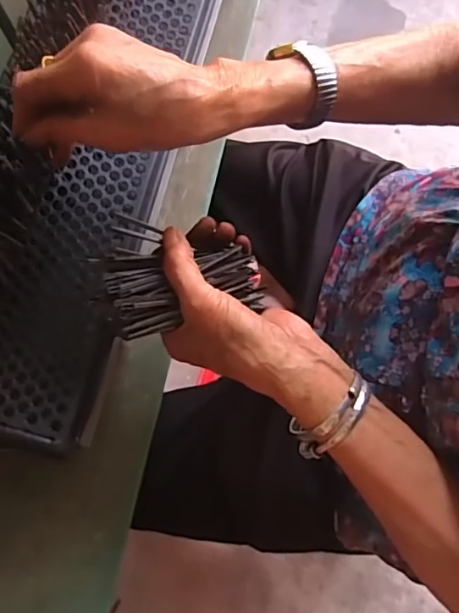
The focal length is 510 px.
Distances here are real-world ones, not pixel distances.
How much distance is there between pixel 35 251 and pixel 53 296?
0.124 feet

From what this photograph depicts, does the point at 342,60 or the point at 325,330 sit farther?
the point at 325,330

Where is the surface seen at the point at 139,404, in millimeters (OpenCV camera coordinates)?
(-80, 80, 439)

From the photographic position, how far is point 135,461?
43.9 centimetres

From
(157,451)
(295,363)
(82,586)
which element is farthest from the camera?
(157,451)

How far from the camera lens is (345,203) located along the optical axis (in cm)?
53.2

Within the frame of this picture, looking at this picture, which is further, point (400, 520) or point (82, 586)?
point (82, 586)

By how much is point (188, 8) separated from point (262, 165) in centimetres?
19.8

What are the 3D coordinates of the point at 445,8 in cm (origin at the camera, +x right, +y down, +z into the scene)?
(53.5, -75.6, 126.3)

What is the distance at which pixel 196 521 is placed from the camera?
19.95 inches

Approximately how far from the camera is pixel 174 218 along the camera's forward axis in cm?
46.7

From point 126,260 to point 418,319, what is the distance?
21.7 cm

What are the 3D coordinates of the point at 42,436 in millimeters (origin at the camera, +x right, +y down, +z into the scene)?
(-131, 87, 353)

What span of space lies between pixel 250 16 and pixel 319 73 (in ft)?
0.843

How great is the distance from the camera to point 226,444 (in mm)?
508

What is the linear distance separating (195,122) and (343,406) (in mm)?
189

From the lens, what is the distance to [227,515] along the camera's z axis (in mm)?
505

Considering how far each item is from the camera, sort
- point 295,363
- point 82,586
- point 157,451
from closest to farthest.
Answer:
point 295,363, point 82,586, point 157,451

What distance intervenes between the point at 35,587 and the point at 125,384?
0.166 metres

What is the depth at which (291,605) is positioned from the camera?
0.996 m

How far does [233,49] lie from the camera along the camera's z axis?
509 mm

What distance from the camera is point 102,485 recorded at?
435 mm
